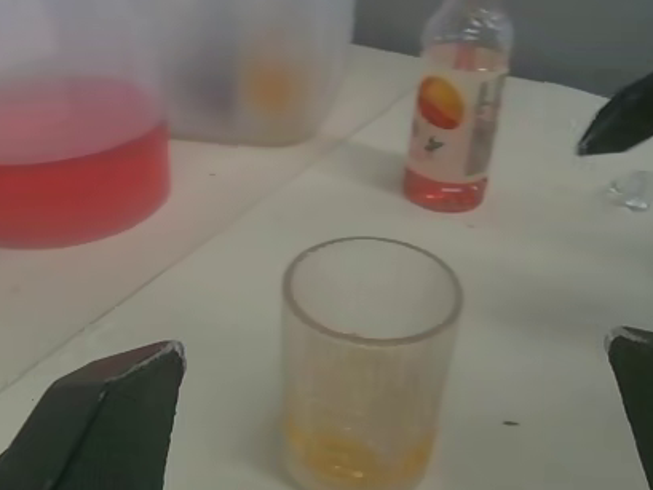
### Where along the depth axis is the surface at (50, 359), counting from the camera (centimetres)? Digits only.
33.1

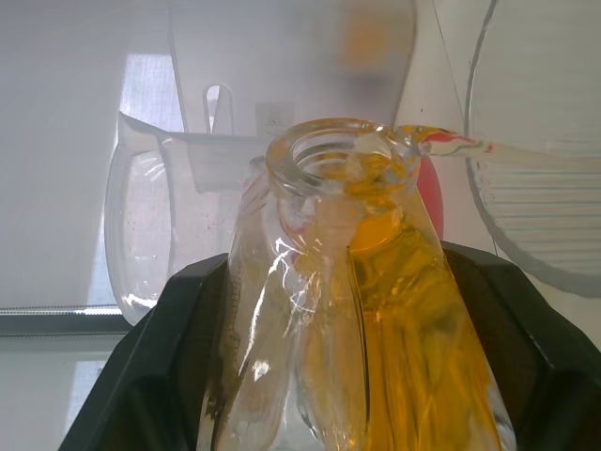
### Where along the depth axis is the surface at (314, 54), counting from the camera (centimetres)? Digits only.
34.4

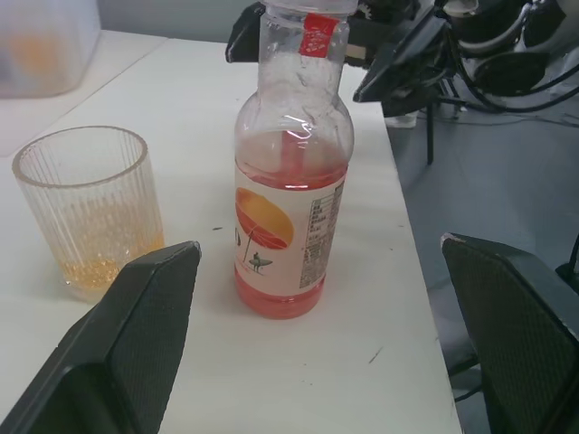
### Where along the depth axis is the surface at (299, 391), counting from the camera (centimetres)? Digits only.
19.8

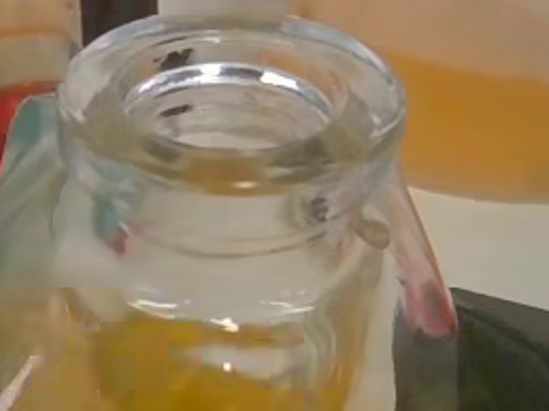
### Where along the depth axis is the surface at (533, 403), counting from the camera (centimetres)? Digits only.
7.7

